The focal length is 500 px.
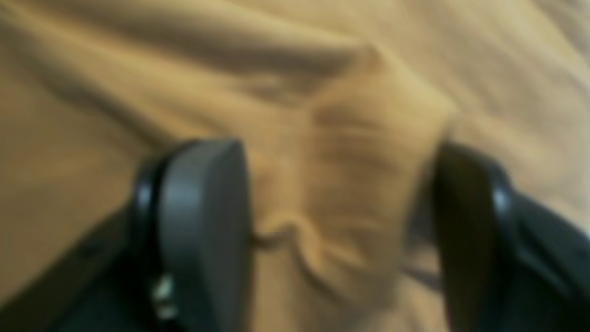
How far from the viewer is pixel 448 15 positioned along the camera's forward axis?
0.155 m

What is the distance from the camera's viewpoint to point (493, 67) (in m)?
0.148

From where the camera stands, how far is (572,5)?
0.178 metres

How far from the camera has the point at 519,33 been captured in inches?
6.02

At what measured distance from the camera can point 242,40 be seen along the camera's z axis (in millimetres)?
122

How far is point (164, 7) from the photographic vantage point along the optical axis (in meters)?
0.120

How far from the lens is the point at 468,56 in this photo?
14.9 centimetres

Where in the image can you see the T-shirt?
(24, 65)
